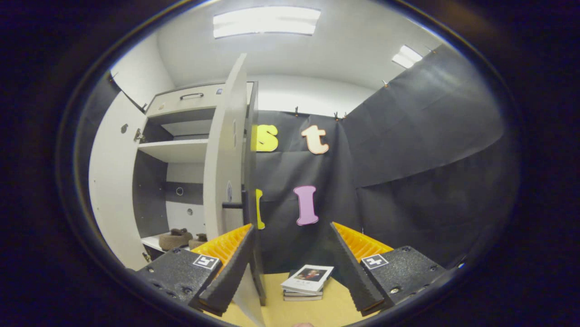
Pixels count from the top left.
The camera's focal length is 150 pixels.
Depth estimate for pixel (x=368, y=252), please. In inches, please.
3 in
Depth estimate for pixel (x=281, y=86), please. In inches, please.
63 in
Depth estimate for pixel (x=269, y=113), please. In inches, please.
45 in
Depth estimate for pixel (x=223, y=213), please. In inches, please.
7 in
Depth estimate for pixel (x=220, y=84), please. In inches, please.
19 in
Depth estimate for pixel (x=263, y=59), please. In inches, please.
59 in
